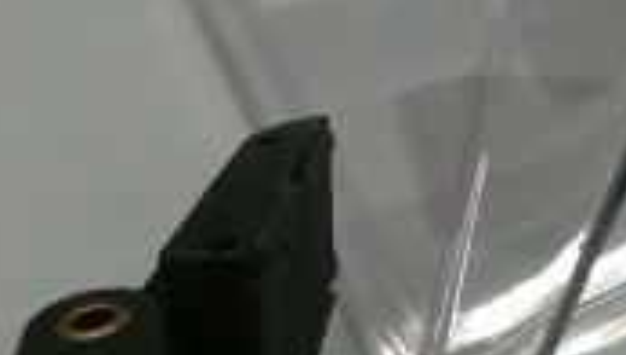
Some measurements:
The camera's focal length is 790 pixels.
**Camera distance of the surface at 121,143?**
The surface at 121,143 sits about 18.1 centimeters away.

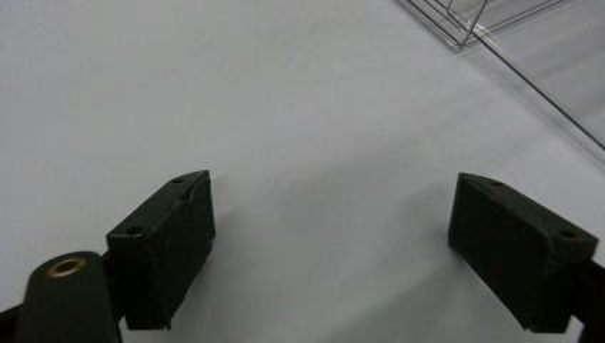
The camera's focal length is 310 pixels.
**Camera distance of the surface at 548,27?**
The surface at 548,27 sits about 15.6 centimeters away.

